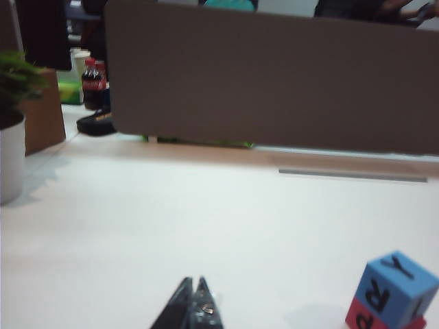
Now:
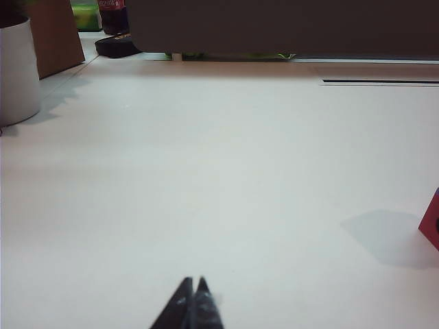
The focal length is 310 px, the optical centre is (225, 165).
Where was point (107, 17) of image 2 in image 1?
[89, 95]
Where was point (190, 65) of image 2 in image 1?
[164, 148]
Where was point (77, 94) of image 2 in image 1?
[58, 175]
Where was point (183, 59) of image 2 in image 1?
[158, 141]
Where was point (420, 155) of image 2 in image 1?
[352, 250]
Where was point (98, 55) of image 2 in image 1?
[78, 132]
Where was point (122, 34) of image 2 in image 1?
[103, 113]
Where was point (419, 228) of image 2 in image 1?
[345, 320]
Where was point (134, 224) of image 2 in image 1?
[108, 317]
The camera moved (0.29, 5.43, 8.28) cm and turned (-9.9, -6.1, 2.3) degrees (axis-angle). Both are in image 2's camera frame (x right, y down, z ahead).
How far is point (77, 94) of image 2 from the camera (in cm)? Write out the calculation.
Match in image 1: (58, 175)
Lens distortion: small
With the camera's turn undone = (58, 175) rotated by (9.9, 6.1, -2.3) degrees = (97, 128)
Shift in y = 128 - 94 = 34 px
Pixels from centre = 128 - 165 = -37 px
Depth = (focal length * move down - pixels from centre * move ahead) / shift = (310 * 5.43 - (-37) * 8.28) / 34 = (1683.3 - (-306.36)) / 34 = 1989.66 / 34 = 58.5 cm
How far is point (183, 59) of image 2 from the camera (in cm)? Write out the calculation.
Match in image 1: (158, 141)
Lens distortion: small
With the camera's turn undone = (158, 141) rotated by (9.9, 6.1, -2.3) degrees = (189, 89)
Shift in y = 89 - 59 = 30 px
Pixels from centre = 89 - 165 = -76 px
Depth = (focal length * move down - pixels from centre * move ahead) / shift = (310 * 5.43 - (-76) * 8.28) / 30 = (1683.3 - (-629.28)) / 30 = 2312.58 / 30 = 77.1 cm
